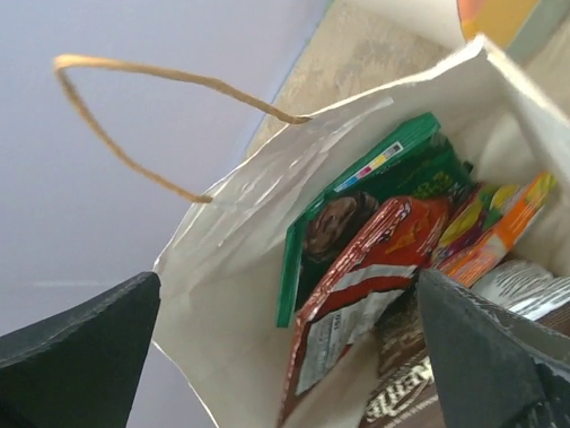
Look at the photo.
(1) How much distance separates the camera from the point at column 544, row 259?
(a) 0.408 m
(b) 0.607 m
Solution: (a) 0.408 m
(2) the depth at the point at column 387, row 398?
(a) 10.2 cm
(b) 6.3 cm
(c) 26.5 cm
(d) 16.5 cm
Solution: (c) 26.5 cm
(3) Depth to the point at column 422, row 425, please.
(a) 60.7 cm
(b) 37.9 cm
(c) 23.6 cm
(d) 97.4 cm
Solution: (c) 23.6 cm
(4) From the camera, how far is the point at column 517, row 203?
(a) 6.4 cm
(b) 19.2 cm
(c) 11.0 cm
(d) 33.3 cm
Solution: (d) 33.3 cm
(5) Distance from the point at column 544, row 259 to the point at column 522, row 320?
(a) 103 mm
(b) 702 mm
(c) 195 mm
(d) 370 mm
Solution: (d) 370 mm
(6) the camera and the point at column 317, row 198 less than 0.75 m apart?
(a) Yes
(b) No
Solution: (a) Yes
